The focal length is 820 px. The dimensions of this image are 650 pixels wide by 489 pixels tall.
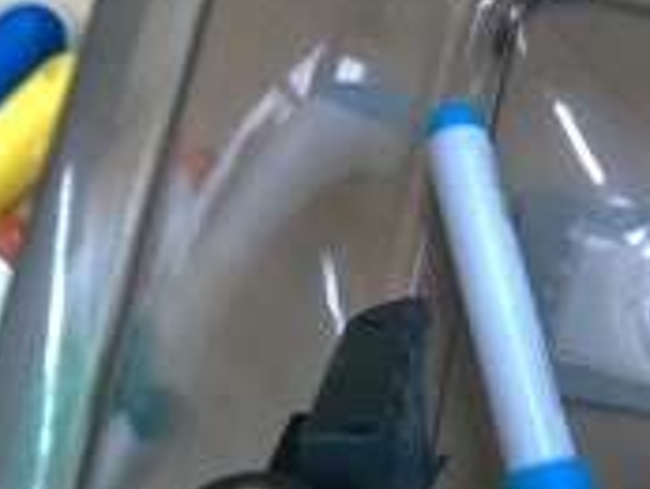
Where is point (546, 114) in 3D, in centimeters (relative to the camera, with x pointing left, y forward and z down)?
(-5.7, 20.6, -3.3)

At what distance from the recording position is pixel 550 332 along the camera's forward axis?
19.1 centimetres

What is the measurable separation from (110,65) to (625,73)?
16.5 cm

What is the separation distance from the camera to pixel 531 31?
21.3 centimetres

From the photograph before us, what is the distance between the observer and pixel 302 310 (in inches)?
7.91

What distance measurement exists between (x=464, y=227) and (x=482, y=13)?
69 millimetres

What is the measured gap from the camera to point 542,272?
7.68 inches

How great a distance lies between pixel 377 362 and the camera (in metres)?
0.09

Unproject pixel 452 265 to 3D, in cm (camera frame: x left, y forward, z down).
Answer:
(-3.2, 19.8, 0.5)

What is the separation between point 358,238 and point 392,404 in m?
0.13

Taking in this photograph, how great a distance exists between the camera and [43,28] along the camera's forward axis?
0.709 feet

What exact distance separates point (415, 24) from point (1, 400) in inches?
6.78

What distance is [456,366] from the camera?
19.2cm

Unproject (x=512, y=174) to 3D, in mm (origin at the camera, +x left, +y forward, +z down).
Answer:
(-48, 203, -18)

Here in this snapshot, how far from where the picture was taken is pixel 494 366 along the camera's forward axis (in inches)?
6.58

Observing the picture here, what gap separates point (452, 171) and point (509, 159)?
0.083ft

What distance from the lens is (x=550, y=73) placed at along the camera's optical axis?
0.21m
